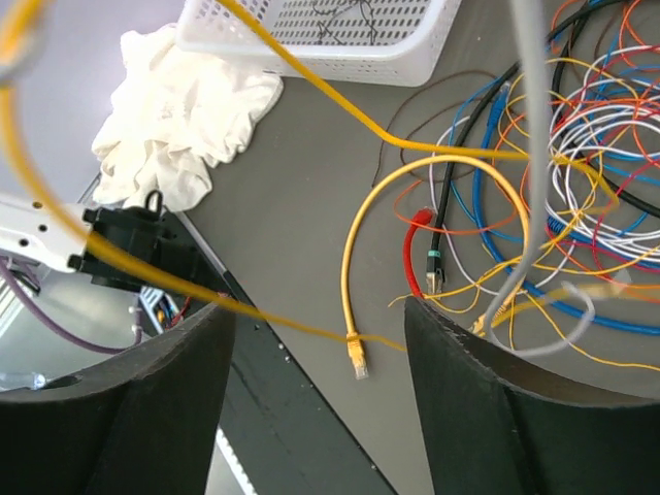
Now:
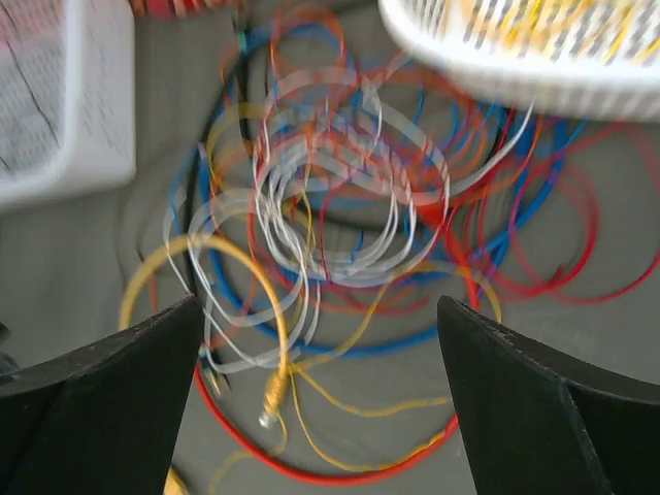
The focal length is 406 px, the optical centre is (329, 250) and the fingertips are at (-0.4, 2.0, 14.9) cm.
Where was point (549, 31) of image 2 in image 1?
out of view
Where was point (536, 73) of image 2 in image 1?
out of view
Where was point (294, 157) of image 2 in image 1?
[607, 120]
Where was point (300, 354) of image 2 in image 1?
[526, 292]
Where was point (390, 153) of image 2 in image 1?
out of view
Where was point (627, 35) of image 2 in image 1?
out of view
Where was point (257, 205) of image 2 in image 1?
[545, 151]
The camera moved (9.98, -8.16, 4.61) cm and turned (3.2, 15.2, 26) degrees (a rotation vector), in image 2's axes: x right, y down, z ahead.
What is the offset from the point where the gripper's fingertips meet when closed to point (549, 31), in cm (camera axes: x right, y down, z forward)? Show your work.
Same point in image 1: out of view, so can't triangulate
Estimated depth ≈ 27.4 cm
Right of the camera ≈ 15.0 cm
Down from the camera ≈ -15.1 cm
From the fingertips = (right, down, depth) - fingertips = (15.0, -15.1, 27.4) - (-0.4, 2.0, 14.9) = (15.4, -17.1, 12.5) cm
Between the fingers? no
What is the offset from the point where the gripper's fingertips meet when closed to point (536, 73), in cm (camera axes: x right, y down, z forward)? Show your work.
Same point in image 1: out of view, so can't triangulate
Estimated depth ≈ 19.4 cm
Right of the camera ≈ 10.0 cm
Down from the camera ≈ -8.6 cm
From the fingertips = (right, down, depth) - fingertips = (10.0, -8.6, 19.4) - (-0.4, 2.0, 14.9) = (10.4, -10.6, 4.5) cm
Between the fingers? no
